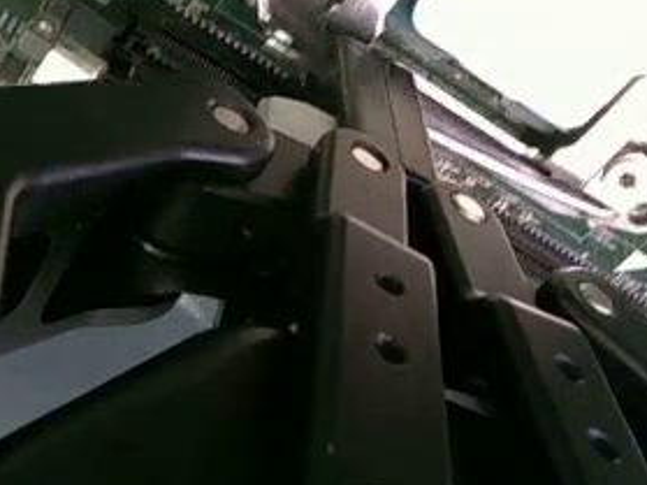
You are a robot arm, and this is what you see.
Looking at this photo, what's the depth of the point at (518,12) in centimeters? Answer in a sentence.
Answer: The camera sees the point at (518,12) at a depth of 14.7 centimetres.
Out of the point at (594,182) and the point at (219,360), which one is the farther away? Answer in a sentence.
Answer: Out of the point at (594,182) and the point at (219,360), the one further from the camera is the point at (594,182).
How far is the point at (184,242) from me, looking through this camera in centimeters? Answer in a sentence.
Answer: The distance between the lens and the point at (184,242) is 10.7 centimetres.
